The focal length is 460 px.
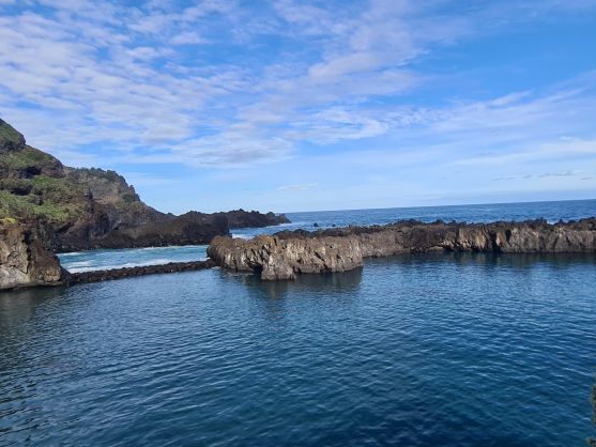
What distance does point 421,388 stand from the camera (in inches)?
779

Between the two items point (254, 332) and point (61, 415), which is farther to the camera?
point (254, 332)

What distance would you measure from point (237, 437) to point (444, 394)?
854 cm

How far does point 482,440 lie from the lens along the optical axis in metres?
15.0

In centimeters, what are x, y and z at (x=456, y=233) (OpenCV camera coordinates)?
(2733, 177, 7582)

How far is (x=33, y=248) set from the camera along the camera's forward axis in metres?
62.4

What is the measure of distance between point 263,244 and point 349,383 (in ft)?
131

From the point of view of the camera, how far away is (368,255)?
7550cm

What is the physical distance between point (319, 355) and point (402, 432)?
10.1 m

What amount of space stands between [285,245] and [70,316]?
24549 millimetres

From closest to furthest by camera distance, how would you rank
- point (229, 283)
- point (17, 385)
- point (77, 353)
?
point (17, 385)
point (77, 353)
point (229, 283)

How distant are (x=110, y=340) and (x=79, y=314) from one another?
11247 mm

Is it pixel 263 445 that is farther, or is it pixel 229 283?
pixel 229 283

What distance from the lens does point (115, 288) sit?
56941 millimetres

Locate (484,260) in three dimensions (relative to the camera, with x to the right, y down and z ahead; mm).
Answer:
(26340, 5237, 61686)

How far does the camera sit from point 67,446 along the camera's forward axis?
18.4 m

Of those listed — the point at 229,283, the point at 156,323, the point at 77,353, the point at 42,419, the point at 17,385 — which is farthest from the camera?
the point at 229,283

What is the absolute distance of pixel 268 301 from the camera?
43.6 m

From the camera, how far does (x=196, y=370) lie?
25.2m

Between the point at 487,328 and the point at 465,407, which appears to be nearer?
the point at 465,407

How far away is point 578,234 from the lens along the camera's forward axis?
6341cm

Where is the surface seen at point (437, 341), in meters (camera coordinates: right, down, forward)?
(8.23, 6.96, 26.12)

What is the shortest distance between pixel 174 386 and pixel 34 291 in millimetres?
41408
